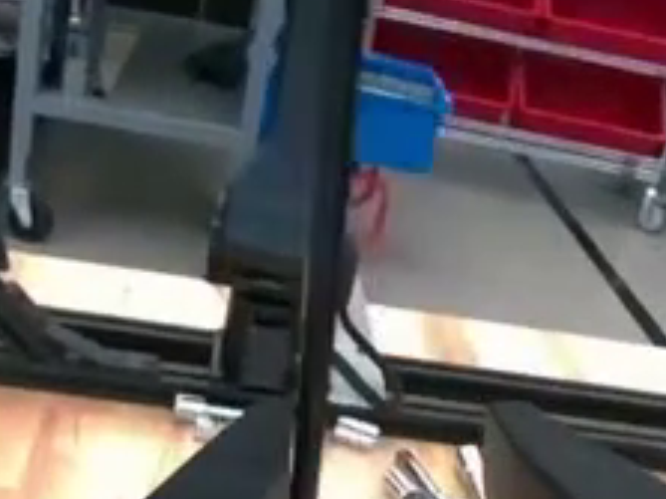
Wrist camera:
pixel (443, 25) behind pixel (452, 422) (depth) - 3.0 m.
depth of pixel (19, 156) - 2.5 m.
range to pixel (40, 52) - 2.4 m.
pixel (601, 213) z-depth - 3.7 m.
